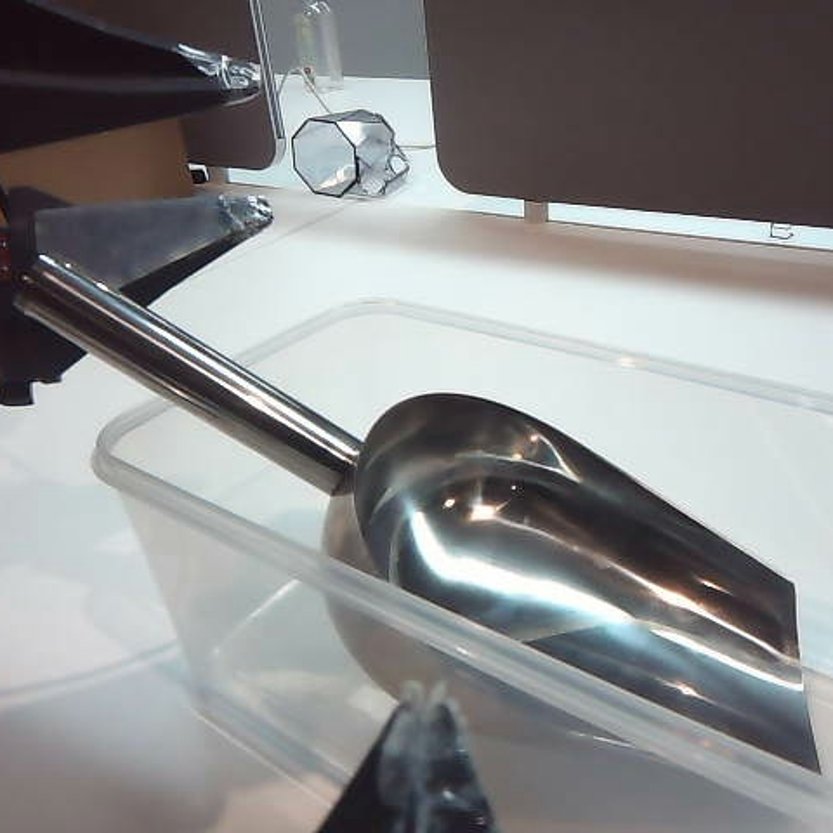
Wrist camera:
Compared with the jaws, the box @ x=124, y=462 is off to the left.
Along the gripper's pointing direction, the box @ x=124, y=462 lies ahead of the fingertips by 124 mm.
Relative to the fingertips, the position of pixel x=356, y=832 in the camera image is lower.
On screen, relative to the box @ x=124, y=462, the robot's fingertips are lower.
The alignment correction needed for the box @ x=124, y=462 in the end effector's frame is 100 mm to the left and 50 mm down.
